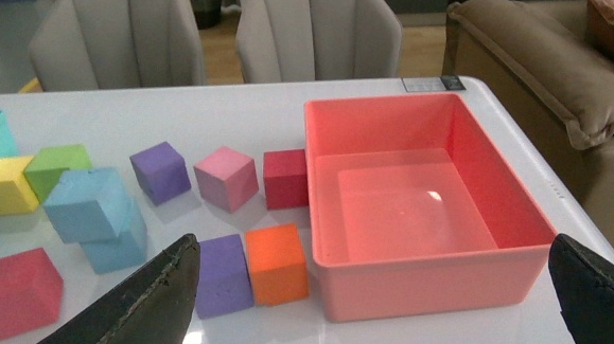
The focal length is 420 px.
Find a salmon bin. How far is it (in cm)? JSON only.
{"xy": [427, 225], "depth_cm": 56.3}
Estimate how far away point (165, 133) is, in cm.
77.3
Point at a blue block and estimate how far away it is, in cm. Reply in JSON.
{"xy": [86, 206], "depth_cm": 43.6}
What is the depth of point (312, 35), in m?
1.178
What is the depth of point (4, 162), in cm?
58.7
